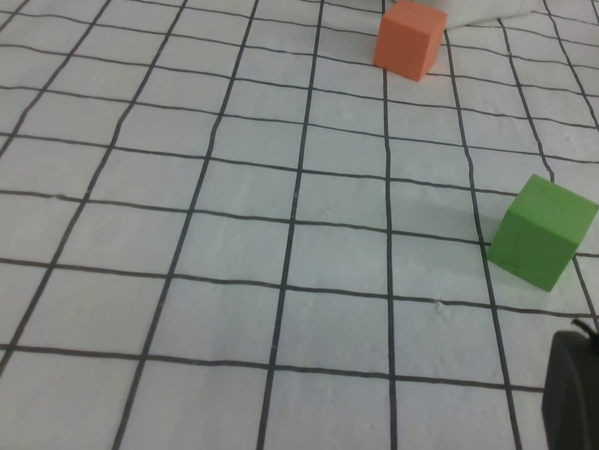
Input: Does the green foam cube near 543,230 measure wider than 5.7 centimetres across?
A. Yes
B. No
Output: B.
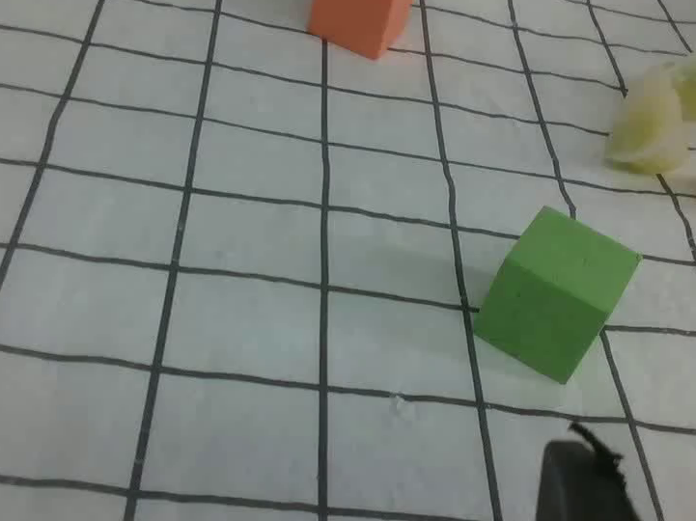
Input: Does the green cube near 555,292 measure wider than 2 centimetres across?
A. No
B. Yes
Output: B.
